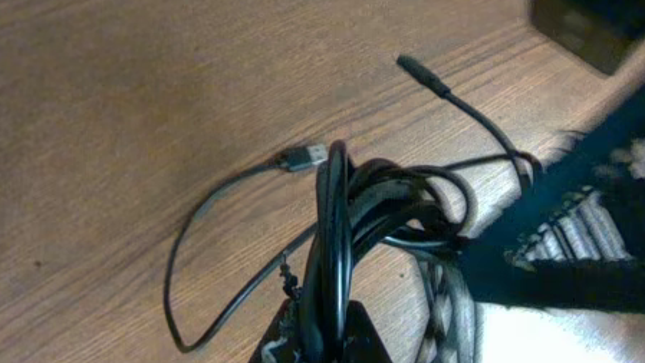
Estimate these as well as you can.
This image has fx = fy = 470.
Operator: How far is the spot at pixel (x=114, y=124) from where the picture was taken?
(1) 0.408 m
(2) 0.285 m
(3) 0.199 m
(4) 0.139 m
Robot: (2) 0.285 m
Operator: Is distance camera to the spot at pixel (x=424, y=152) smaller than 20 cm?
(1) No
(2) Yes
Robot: (1) No
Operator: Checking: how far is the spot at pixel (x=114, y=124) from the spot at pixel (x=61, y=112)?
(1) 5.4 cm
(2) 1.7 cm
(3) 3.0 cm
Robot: (3) 3.0 cm
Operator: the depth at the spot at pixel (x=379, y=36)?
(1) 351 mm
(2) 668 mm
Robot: (1) 351 mm
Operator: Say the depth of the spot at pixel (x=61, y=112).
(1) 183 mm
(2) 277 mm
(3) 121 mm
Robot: (2) 277 mm
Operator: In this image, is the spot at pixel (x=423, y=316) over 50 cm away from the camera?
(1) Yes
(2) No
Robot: (2) No
